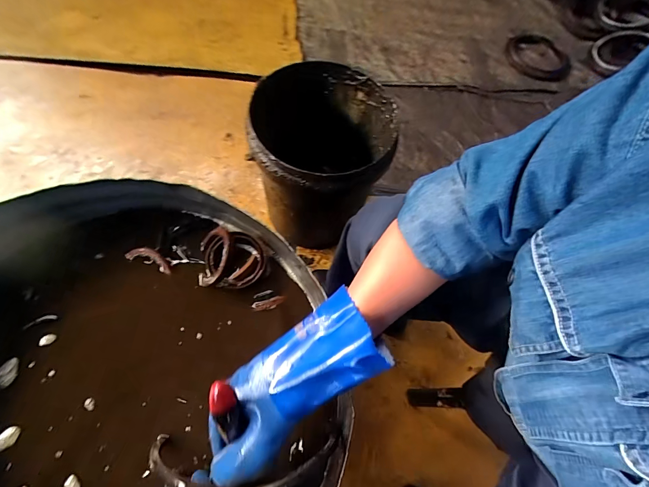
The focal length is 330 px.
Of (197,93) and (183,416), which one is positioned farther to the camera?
(197,93)

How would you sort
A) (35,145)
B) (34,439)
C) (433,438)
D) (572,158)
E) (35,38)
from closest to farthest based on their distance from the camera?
(572,158), (34,439), (433,438), (35,145), (35,38)

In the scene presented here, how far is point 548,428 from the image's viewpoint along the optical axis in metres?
0.263

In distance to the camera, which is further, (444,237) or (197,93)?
(197,93)

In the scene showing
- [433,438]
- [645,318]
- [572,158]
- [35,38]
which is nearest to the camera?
[645,318]

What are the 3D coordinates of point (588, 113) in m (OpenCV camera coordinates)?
(0.171, -0.084, 0.213)

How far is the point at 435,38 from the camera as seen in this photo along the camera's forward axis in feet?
3.340

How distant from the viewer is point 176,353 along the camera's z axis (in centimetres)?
44.9

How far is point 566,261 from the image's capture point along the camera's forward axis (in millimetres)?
235

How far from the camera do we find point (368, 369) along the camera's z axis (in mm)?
298

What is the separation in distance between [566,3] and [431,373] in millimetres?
1715

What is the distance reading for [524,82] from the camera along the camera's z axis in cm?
106.2

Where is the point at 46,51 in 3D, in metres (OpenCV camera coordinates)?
(-0.958, -0.662, 1.139)

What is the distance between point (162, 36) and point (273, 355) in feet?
3.929

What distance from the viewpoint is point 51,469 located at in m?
0.389

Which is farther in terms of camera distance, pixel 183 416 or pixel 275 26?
pixel 275 26

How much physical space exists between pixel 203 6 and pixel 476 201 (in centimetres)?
114.3

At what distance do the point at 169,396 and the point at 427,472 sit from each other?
22.05 inches

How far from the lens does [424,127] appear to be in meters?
0.937

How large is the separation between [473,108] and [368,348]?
0.952m

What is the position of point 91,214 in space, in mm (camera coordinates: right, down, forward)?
(-361, -44, 511)

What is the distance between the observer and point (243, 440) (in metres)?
0.306

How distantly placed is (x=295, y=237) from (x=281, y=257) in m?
0.282
